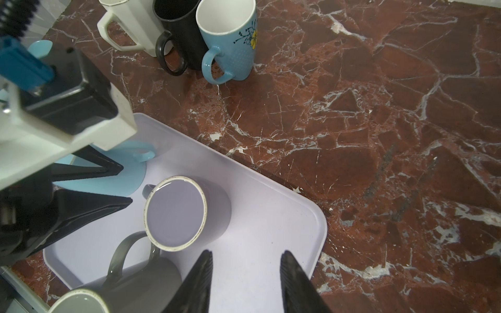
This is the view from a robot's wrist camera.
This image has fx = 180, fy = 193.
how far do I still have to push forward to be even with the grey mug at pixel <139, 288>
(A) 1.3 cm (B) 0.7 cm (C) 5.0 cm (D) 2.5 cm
(C) 5.0 cm
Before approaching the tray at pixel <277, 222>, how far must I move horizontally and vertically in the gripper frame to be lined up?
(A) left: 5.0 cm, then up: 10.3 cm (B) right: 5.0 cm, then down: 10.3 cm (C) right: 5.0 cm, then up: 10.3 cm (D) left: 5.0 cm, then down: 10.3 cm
(B) right: 5.0 cm, then down: 10.3 cm
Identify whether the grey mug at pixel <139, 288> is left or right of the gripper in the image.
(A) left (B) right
(A) left
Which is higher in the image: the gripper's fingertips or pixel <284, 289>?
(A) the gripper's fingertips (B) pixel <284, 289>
(A) the gripper's fingertips
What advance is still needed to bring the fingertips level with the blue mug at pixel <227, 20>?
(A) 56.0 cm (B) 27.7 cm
(B) 27.7 cm
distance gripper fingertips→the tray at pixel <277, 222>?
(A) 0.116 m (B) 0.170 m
(B) 0.170 m
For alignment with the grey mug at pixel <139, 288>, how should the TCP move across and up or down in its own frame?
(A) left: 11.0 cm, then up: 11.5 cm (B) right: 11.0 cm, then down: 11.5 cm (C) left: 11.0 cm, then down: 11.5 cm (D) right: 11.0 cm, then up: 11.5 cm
(C) left: 11.0 cm, then down: 11.5 cm
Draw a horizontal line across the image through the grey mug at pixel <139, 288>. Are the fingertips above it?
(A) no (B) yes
(B) yes
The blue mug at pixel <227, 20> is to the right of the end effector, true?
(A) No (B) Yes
(A) No
